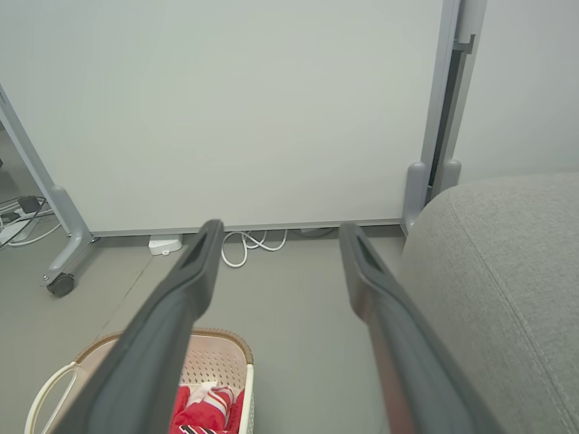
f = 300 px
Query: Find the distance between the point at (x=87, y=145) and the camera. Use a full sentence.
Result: The estimated depth of the point at (x=87, y=145) from the camera is 70.6 cm.
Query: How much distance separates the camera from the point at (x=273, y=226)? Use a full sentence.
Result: Relative to the camera, the point at (x=273, y=226) sits at a depth of 81.9 cm.
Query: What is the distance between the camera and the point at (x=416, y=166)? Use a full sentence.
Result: The estimated depth of the point at (x=416, y=166) from the camera is 69.1 cm.
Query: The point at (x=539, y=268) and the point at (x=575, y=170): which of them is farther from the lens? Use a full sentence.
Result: In terms of distance to the camera, between the point at (x=539, y=268) and the point at (x=575, y=170) the larger belongs to the point at (x=575, y=170).
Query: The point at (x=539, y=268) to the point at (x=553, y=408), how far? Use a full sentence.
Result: In the real scene, the point at (x=539, y=268) and the point at (x=553, y=408) are separated by 12.1 cm, point to point.
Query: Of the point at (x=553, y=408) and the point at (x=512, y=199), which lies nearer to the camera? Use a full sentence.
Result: When the point at (x=553, y=408) and the point at (x=512, y=199) are compared by distance to the camera, the closer is the point at (x=553, y=408).
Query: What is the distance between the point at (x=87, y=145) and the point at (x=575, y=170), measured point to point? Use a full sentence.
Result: The point at (x=87, y=145) and the point at (x=575, y=170) sit about 117.0 cm from each other.
